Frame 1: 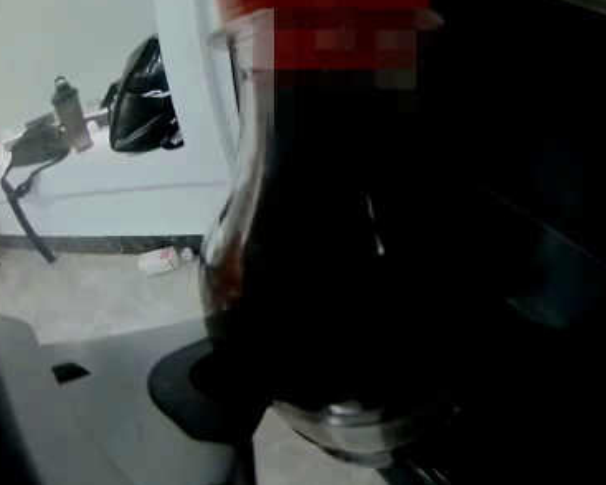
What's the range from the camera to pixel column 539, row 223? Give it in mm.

207 mm

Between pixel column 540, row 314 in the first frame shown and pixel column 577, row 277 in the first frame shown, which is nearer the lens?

pixel column 577, row 277 in the first frame shown

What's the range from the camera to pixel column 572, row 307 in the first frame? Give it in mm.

203 mm

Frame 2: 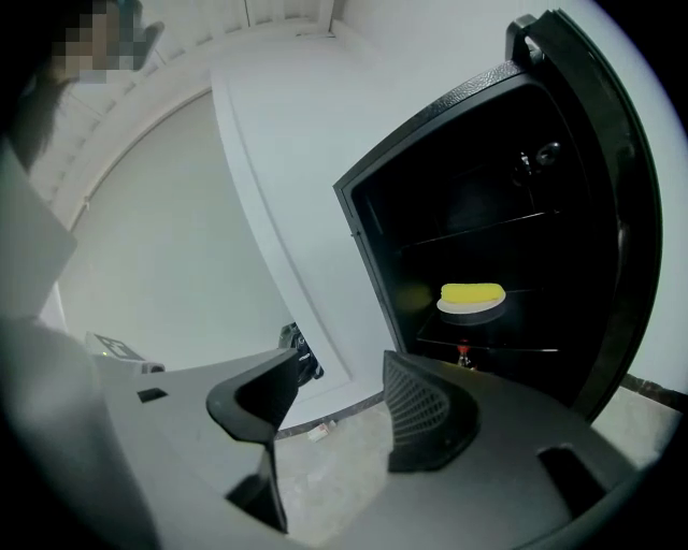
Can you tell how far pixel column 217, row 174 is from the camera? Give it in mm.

714 mm

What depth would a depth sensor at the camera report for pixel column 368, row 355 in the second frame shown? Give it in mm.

778 mm

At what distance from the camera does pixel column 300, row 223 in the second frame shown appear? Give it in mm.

669 mm

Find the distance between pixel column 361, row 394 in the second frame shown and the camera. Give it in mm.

807 mm

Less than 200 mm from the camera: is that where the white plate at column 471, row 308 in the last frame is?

no

